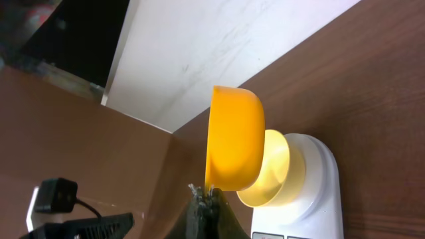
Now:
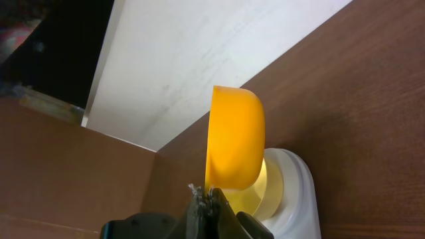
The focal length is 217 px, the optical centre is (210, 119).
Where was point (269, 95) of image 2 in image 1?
[293, 79]
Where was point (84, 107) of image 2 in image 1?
[103, 86]
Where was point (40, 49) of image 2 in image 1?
[62, 26]
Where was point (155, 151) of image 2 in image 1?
[171, 132]
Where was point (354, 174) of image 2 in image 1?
[384, 164]
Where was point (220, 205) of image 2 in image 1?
on the gripper
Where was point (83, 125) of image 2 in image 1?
[103, 103]
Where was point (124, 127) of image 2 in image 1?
[142, 107]
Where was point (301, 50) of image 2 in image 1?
[331, 32]
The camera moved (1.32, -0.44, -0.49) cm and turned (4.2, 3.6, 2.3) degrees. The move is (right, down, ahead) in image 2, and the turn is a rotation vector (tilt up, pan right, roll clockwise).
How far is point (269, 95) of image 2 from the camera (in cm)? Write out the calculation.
Same point in image 1: (293, 79)
Lens distortion: small
Without the rotation = (293, 79) rotated by (-4.2, -3.6, -2.3) degrees = (276, 93)
Disparity in x = 276 - 269 = 7 px, too small to triangulate
Estimated depth ≈ 50.2 cm
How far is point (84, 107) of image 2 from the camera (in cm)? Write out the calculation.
Same point in image 1: (103, 86)
Lens distortion: small
Without the rotation = (103, 86) rotated by (-4.2, -3.6, -2.3) degrees = (85, 106)
Disparity in x = 85 - 84 = 1 px, too small to triangulate
Estimated depth ≈ 104.3 cm
